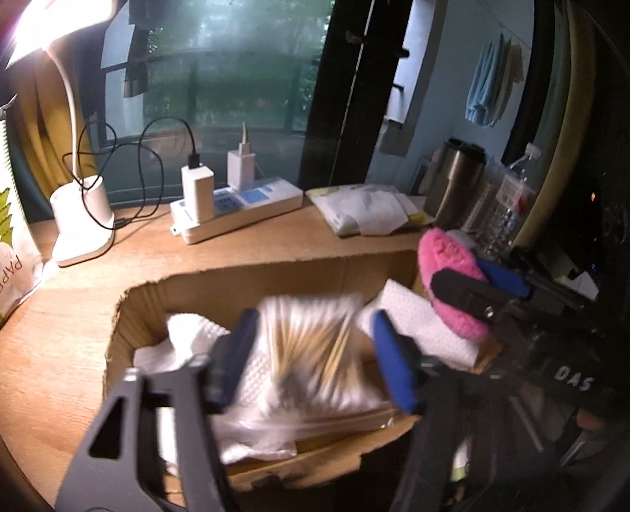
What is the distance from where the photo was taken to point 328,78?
0.381m

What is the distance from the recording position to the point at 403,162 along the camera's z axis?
6.950 feet

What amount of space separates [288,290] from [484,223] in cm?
38.8

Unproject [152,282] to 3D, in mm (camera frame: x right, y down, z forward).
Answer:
(-108, 19, 137)

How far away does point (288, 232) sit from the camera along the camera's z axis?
324 mm

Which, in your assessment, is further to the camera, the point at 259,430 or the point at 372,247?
the point at 372,247

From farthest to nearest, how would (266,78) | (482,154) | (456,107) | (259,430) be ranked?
(456,107) > (266,78) > (482,154) > (259,430)

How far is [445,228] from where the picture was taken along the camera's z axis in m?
0.401

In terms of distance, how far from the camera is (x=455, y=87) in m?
1.583

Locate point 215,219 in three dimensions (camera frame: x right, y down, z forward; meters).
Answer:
(-0.118, -0.043, 0.277)

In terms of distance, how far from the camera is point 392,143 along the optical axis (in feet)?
6.404

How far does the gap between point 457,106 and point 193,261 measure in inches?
102.92

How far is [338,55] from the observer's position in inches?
13.57

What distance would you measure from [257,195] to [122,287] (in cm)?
22.1

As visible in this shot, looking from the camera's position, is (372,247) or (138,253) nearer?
(138,253)

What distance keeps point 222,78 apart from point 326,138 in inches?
9.65

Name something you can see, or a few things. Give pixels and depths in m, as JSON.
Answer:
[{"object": "cardboard box", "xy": [276, 272], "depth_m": 0.175}]

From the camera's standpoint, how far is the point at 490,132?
1460 mm
